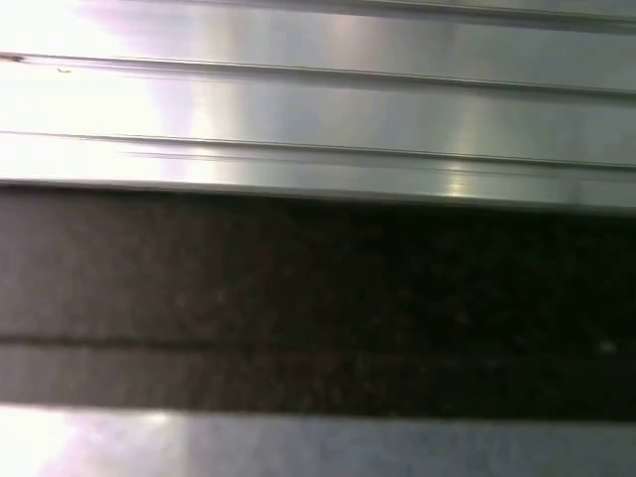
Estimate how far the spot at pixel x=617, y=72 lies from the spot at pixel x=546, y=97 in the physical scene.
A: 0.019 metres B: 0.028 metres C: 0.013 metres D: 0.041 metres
D
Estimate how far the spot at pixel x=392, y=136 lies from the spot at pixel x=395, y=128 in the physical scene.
0.004 metres
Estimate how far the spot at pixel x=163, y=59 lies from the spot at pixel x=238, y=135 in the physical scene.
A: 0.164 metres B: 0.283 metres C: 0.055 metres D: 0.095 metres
C
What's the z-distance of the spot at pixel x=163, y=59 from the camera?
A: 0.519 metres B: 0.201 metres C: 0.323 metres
B
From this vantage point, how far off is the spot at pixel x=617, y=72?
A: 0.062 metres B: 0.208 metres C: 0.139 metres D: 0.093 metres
B
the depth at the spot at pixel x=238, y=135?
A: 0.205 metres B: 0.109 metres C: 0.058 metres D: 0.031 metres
A
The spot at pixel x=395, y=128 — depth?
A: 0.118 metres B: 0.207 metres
B
